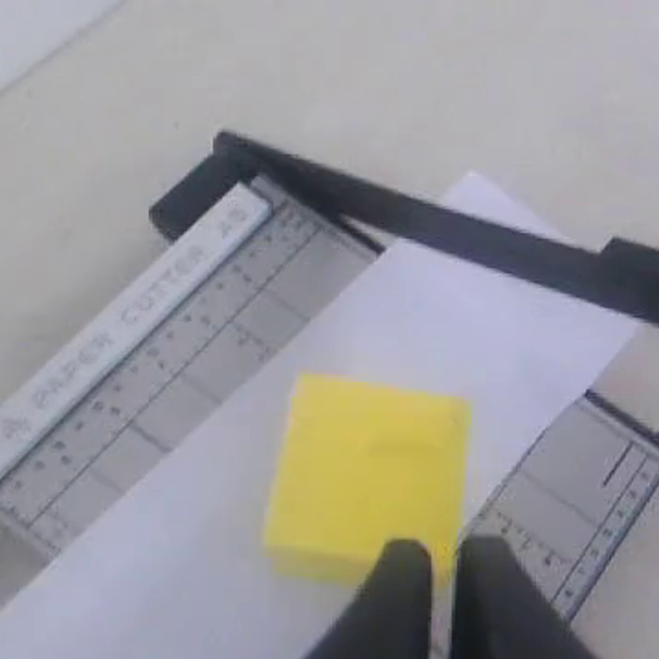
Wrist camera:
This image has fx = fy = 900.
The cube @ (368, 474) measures 61 mm across.
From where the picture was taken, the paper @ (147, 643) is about 313 mm away.
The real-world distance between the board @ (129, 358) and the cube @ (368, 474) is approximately 119 mm.
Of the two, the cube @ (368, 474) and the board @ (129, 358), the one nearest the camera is the cube.
